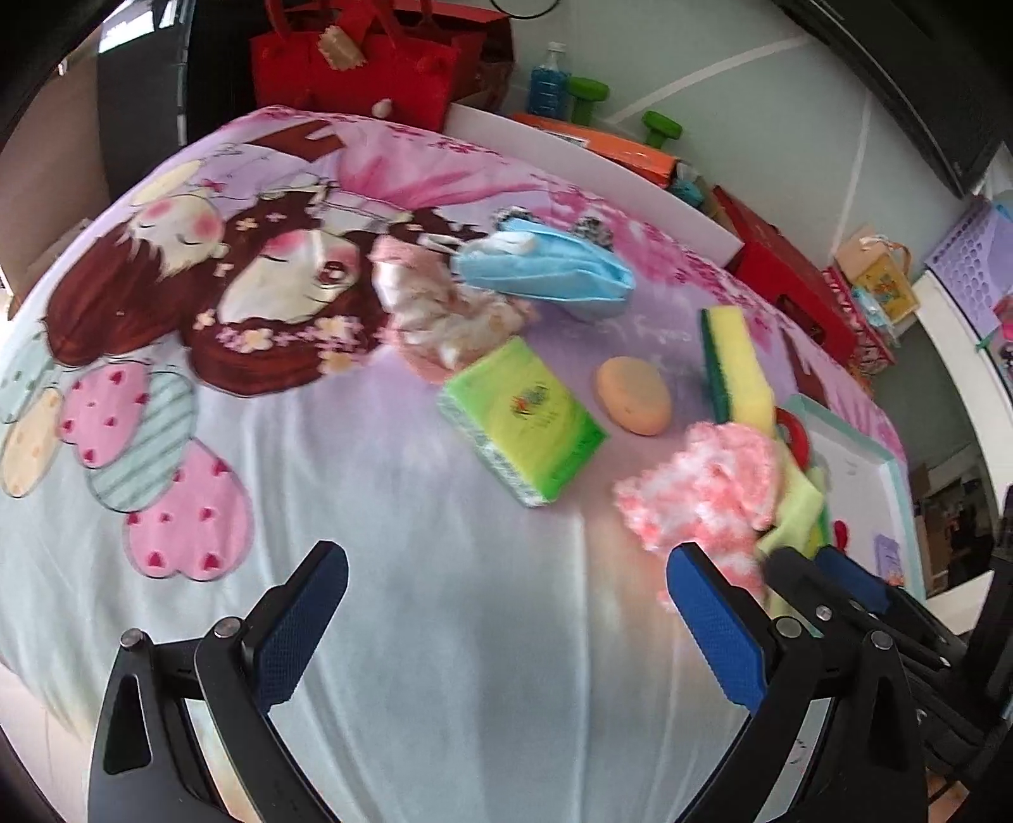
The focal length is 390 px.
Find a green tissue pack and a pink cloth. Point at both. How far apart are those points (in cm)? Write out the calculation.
Green tissue pack: at (525, 424), depth ~ 15.9 cm
Pink cloth: at (712, 496), depth ~ 15.1 cm
Gap in the image plane ~ 8.8 cm
Depth gap = 15.9 - 15.1 = 0.8 cm
Distance = sqrt(gap in the image plane**2 + depth gap**2) = sqrt(8.8**2 + 0.8**2) = 8.8 cm
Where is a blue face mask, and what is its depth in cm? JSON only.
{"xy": [532, 261], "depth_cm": 17.7}
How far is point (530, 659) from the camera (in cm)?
13.7
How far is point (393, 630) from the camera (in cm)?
12.7
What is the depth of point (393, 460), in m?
0.158
